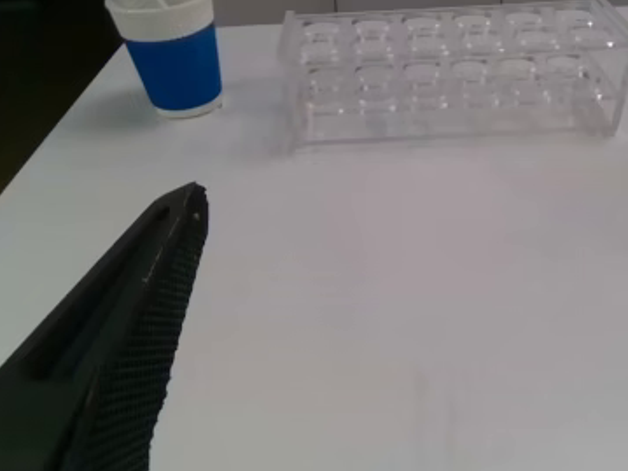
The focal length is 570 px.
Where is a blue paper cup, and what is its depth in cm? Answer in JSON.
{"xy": [167, 34], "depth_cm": 40.7}
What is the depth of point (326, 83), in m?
0.388
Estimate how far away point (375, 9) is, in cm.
137.7
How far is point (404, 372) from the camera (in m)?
0.265
